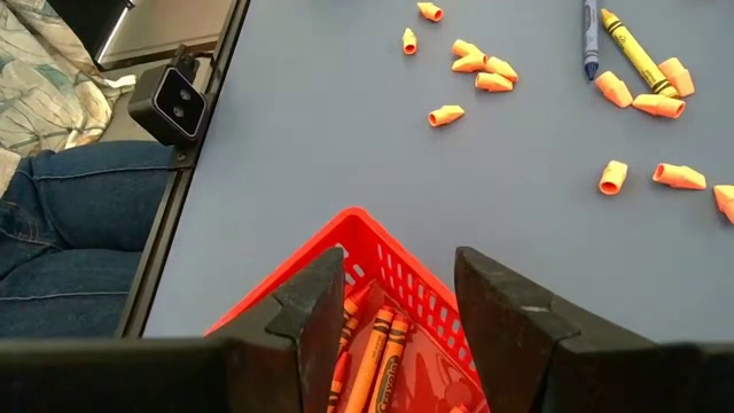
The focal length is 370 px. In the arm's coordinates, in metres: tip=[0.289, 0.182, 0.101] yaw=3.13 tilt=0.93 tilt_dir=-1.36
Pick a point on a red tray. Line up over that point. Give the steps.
Red tray: at (396, 281)
Going straight down, the gripper lands at: (435, 326)
Gap right in the image ≈ -0.018 m
Gap up in the image ≈ 0.023 m
Image right, in the arm's axes = (cos(yaw), sin(yaw)) = (cos(3.13), sin(3.13)) = (-1.000, 0.012)
Image up, in the arm's axes = (-sin(yaw), cos(yaw)) = (-0.012, -1.000)
Move = gap right * image right + gap up * image up = -0.018 * (-1.000, 0.012) + 0.023 * (-0.012, -1.000) = (0.018, -0.023) m
New position = tip + move = (0.289, 0.182) + (0.018, -0.023) = (0.307, 0.159) m
Distance to move = sqrt(0.018^2 + (-0.023)^2) = 0.029 m
Already lined up (within 0.02 m)? 0.029 >= 0.02, so no
